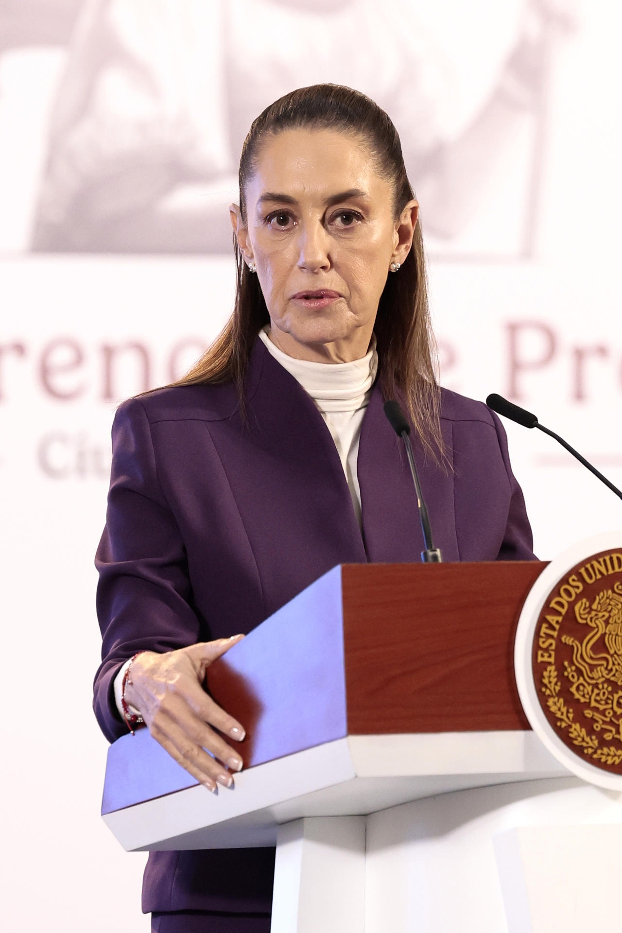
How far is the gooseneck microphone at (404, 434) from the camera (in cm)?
582.9
